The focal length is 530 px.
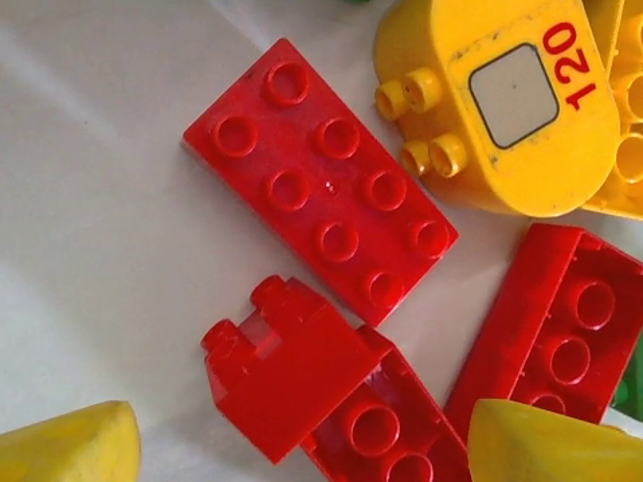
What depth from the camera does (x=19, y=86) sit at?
0.377 ft

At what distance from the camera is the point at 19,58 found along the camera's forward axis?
114mm

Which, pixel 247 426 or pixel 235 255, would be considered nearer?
pixel 247 426

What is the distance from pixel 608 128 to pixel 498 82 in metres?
0.031

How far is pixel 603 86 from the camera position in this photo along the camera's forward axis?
0.122m

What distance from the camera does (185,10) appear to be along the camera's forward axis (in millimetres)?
124

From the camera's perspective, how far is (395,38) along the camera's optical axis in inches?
4.88

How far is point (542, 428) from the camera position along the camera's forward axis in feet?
0.262

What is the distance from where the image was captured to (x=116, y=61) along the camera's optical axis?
0.395 ft

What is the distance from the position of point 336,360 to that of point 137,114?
73mm

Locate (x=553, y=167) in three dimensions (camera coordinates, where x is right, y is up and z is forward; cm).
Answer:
(5.2, 1.7, 12.1)

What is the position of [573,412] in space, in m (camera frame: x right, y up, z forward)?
(0.067, -0.046, 0.144)

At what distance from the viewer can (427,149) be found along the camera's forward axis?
13.2cm

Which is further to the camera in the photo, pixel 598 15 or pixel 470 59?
pixel 598 15

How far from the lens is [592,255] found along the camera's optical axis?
13.9 cm

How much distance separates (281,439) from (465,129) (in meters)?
0.076

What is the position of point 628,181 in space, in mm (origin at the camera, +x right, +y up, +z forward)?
(80, 15, 140)

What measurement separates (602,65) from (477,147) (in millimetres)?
37

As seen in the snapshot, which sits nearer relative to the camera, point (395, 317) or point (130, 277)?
point (130, 277)

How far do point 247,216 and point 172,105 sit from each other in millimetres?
33

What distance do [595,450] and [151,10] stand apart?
0.404ft
